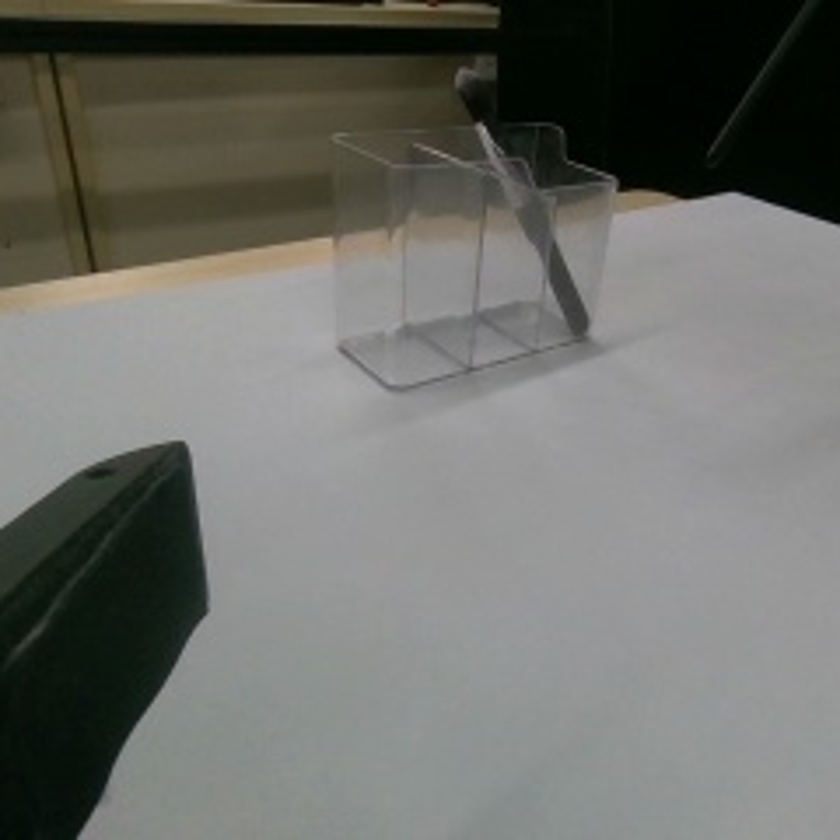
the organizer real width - 5.1 in
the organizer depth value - 12.6 in
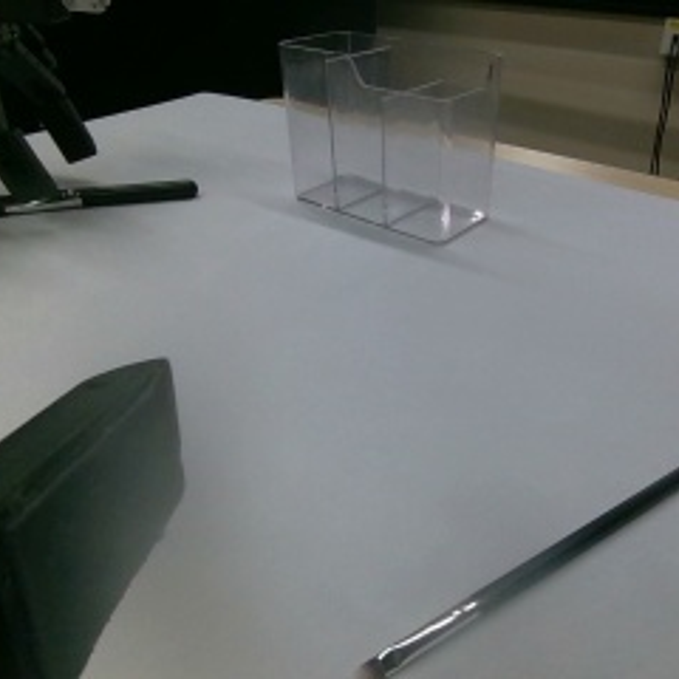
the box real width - 5.3 in
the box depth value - 13.3 in
